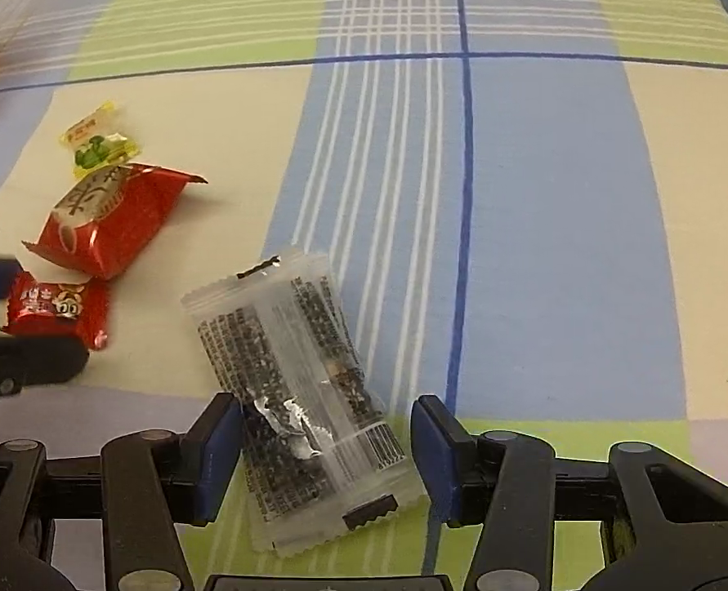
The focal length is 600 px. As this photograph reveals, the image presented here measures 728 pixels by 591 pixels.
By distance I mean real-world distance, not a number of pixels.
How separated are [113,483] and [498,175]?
0.188 meters

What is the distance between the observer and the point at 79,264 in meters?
0.204

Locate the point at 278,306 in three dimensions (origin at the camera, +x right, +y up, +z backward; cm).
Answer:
(-2.2, -0.3, -15.4)

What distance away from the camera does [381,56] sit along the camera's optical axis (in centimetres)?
27.6

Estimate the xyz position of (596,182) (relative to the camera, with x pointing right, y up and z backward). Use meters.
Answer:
(0.090, 0.043, -0.221)

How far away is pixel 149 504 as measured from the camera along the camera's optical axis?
2.90 inches

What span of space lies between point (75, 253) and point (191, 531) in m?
0.105

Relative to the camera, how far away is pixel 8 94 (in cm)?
30.3

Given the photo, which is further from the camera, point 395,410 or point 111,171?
point 111,171

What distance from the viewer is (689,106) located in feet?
0.781

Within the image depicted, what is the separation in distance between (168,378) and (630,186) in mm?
183

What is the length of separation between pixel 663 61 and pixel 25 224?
309 mm

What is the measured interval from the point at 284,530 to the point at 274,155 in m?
0.160

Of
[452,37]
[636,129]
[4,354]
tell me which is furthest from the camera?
[452,37]

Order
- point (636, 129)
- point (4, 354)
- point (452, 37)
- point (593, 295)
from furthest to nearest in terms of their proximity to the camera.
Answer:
point (452, 37) → point (636, 129) → point (593, 295) → point (4, 354)

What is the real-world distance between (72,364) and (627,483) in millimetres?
171

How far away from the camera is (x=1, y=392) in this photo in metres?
0.152

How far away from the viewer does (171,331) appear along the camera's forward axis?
0.676 feet

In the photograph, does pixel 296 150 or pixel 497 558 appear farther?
pixel 296 150

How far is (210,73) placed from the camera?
28.4 cm

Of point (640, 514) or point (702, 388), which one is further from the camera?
point (702, 388)

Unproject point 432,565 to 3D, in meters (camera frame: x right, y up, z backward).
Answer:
(0.019, -0.072, -0.151)

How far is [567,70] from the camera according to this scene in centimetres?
25.7
